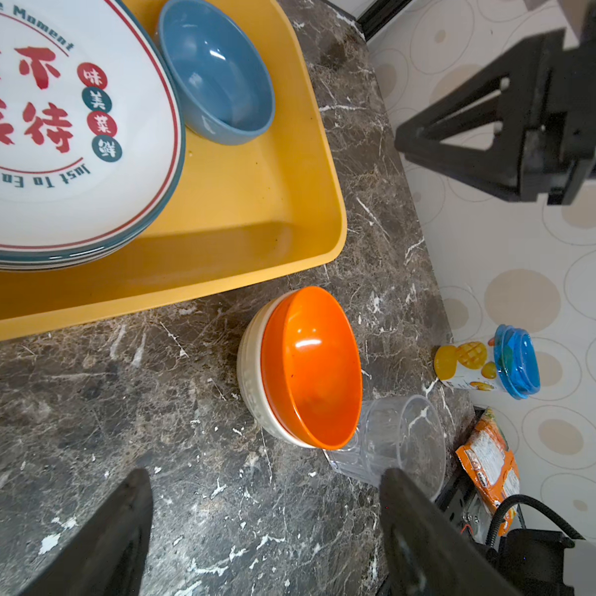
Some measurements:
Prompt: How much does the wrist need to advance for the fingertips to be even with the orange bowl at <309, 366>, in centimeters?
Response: 18.1 centimeters forward.

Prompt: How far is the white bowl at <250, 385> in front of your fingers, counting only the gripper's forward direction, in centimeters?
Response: Around 12.6 centimeters forward.

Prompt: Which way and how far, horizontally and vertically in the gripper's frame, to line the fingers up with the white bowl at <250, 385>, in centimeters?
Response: The alignment correction needed for the white bowl at <250, 385> in the tool frame is 0.9 centimeters left and 7.0 centimeters down.

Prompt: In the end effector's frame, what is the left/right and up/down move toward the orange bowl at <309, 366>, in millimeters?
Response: The gripper should go 42 millimeters right and 98 millimeters down.

